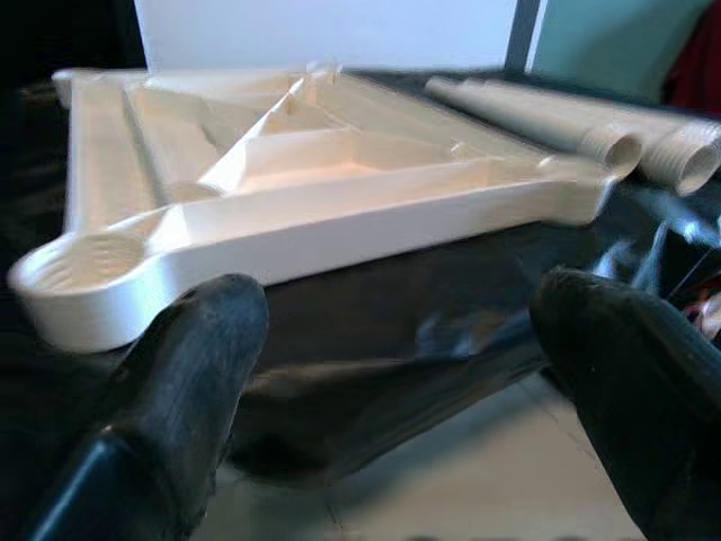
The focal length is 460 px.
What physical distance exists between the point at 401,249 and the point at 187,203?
0.111 meters

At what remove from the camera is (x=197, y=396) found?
6.7cm

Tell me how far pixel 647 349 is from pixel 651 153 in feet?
1.261

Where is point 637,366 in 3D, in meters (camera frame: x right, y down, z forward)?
(0.042, 0.015, 0.070)

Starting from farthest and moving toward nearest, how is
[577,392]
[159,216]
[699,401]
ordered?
1. [159,216]
2. [577,392]
3. [699,401]

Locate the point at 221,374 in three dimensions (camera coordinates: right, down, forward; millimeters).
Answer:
(-24, 17, 75)

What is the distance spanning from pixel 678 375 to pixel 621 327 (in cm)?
1.2

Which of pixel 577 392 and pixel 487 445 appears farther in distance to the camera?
pixel 487 445

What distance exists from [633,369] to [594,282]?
0.066 feet

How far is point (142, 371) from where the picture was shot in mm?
62

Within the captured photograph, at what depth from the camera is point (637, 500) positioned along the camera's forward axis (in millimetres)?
68

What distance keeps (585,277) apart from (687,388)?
0.030 meters

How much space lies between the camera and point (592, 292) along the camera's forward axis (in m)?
0.083

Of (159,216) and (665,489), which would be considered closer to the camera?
(665,489)

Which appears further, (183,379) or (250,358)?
(250,358)

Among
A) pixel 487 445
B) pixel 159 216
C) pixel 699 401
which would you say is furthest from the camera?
pixel 487 445

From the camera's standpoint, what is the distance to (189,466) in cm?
6.5

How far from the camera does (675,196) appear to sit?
37.2 centimetres

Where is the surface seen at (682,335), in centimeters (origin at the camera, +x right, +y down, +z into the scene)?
(4.6, 1.0, 6.6)

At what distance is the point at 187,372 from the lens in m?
0.066

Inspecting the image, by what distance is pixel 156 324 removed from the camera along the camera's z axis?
71 millimetres

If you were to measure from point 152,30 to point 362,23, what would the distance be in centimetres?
36.9

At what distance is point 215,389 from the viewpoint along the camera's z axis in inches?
2.89
